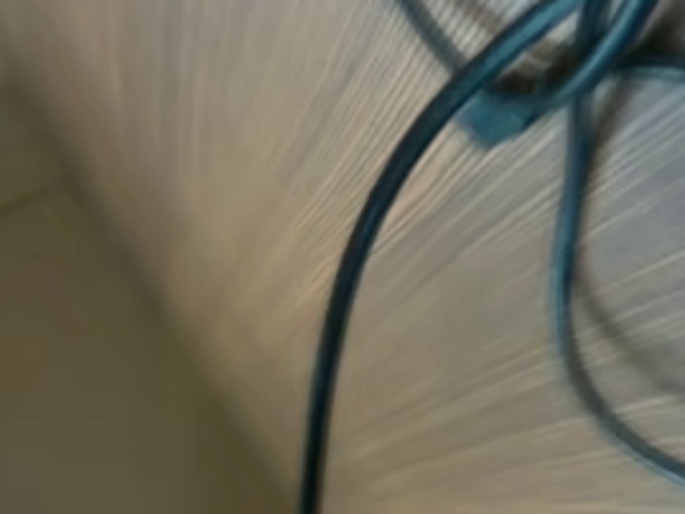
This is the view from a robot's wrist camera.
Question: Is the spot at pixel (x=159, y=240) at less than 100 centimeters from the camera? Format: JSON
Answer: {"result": true}

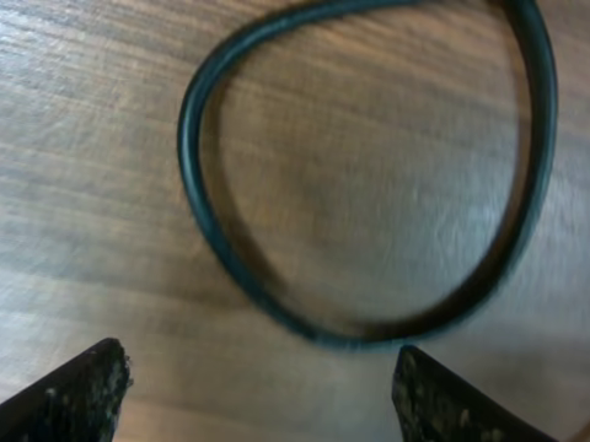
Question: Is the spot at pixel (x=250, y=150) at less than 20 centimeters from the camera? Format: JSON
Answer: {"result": true}

